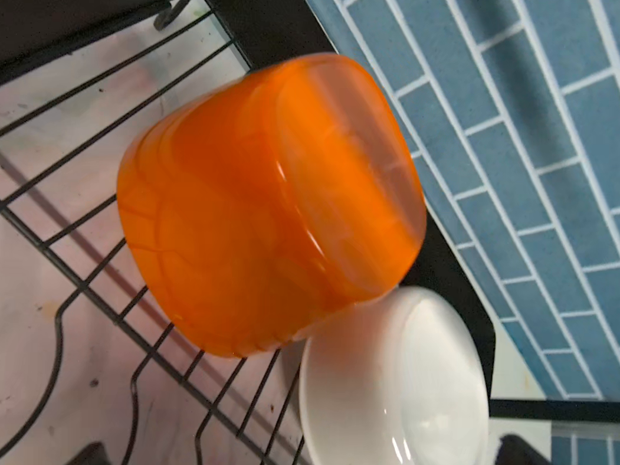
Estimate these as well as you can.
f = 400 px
To bring the tool in line with the white bowl @ (396, 406), nudge it right.
